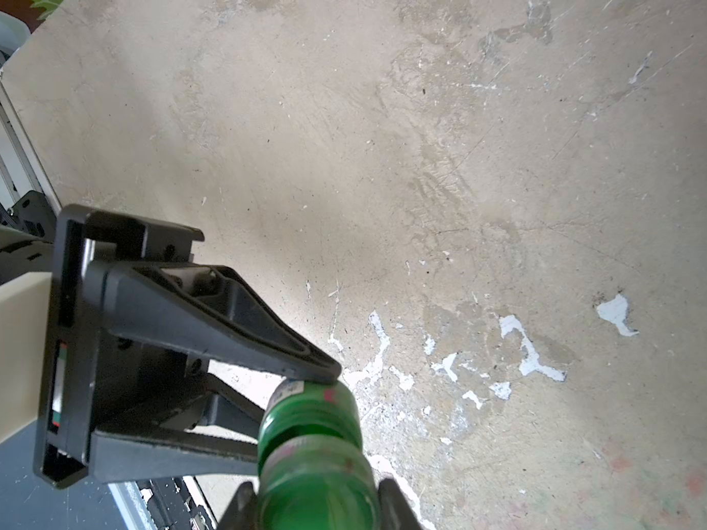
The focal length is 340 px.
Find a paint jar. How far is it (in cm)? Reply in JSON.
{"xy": [316, 498], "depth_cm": 8.4}
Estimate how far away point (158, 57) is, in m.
0.357
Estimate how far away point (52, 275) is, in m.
0.121
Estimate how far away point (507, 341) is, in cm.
27.7
